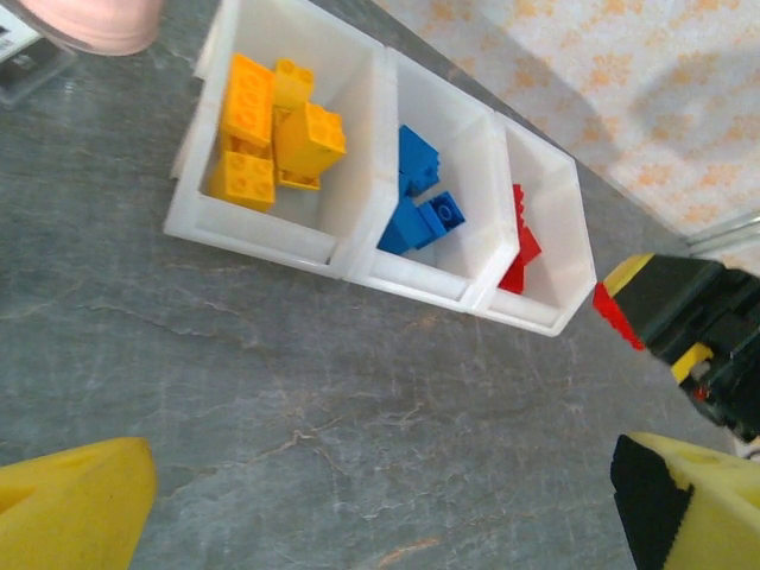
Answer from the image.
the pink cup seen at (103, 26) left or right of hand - Left.
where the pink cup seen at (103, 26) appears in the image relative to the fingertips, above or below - Above.
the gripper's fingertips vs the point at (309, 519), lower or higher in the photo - Higher.
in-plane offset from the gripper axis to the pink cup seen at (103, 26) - 0.176 m to the left, 0.092 m up.
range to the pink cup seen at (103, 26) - 0.292 m.
